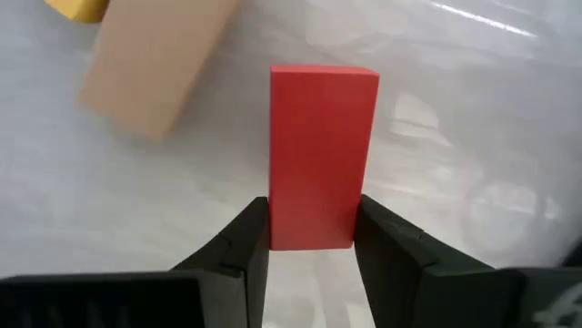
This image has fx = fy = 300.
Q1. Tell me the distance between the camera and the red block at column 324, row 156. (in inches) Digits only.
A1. 3.3

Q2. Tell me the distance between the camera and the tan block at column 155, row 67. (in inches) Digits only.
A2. 4.0

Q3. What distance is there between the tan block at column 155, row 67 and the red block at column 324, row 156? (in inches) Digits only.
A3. 2.6

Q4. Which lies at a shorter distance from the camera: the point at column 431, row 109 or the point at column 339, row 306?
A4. point at column 431, row 109

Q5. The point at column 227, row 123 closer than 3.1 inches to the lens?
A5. No.

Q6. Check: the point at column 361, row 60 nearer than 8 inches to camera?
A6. Yes.

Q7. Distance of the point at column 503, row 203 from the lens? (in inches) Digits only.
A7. 6.3

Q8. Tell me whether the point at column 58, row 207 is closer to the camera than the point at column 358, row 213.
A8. No.

